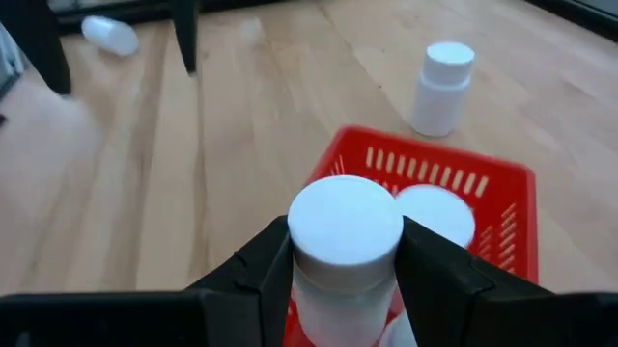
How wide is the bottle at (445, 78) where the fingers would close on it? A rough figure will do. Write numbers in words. Thirty-eight millimetres
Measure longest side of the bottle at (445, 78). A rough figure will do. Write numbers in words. Seventy-seven millimetres
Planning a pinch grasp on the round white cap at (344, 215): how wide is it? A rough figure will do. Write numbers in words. Thirty-two millimetres
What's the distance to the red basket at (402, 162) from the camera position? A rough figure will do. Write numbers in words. Two hundred six millimetres
